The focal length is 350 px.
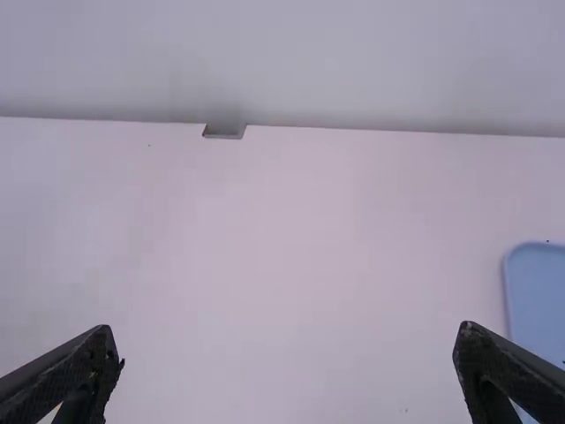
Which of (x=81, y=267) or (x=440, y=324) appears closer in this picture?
(x=440, y=324)

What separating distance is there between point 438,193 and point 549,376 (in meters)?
0.39

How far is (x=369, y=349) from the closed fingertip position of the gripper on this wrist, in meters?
0.26

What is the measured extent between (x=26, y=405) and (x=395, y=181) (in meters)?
0.43

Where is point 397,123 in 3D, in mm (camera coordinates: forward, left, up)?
(506, -167, 136)

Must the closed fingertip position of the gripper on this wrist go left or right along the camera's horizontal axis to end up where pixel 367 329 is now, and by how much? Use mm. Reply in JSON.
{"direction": "right", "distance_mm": 82}

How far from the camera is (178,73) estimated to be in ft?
1.66

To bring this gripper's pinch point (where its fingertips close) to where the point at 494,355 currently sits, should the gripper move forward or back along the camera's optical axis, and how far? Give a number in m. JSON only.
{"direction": "back", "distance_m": 0.018}

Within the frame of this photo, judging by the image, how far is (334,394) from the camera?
12.18 inches

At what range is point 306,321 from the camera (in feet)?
1.15

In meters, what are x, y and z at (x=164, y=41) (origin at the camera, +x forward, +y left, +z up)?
(0.467, 0.162, 0.237)

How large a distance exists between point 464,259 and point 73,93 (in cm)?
63.5

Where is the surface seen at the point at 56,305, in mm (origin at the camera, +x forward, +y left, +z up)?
(391, 259, -102)

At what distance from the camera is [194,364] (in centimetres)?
33.8

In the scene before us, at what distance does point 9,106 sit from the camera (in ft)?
2.07

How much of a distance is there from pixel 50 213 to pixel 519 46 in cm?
62.3

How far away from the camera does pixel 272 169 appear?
0.47 m

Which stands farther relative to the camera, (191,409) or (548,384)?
(191,409)

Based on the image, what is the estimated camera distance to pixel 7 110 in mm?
640

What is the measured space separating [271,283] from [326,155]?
0.20 m

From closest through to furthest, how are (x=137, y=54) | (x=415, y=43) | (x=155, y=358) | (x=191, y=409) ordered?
1. (x=191, y=409)
2. (x=155, y=358)
3. (x=415, y=43)
4. (x=137, y=54)

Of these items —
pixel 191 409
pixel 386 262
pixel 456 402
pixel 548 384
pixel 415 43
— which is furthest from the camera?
pixel 415 43

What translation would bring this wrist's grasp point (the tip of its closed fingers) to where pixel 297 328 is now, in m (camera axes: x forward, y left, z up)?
(0.252, -0.014, -0.077)

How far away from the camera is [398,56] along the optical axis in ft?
1.39

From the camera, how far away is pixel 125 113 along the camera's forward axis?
59.1cm

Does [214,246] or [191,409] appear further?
[214,246]
